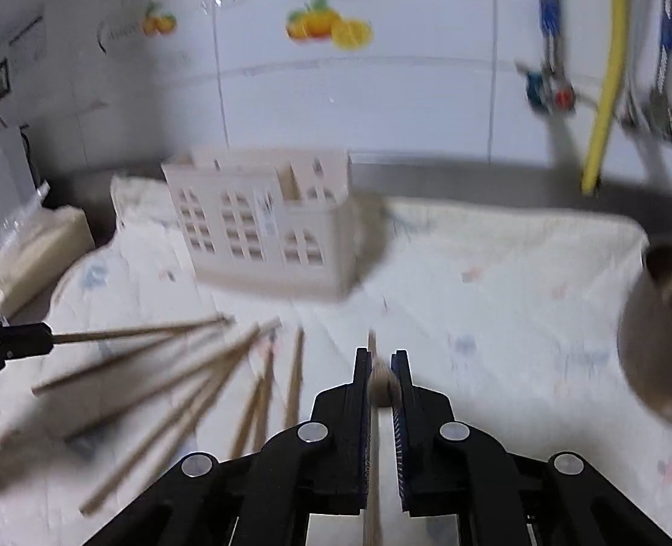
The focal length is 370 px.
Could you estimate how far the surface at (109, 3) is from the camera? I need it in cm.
It's about 37.1 cm away.
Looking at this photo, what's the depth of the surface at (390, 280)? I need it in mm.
The camera is 393 mm from the surface at (390, 280).
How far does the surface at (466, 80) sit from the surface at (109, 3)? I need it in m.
Best guess: 0.529 m.
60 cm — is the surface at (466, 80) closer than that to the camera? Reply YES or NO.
YES
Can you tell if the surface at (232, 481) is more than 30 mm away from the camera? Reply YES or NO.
YES
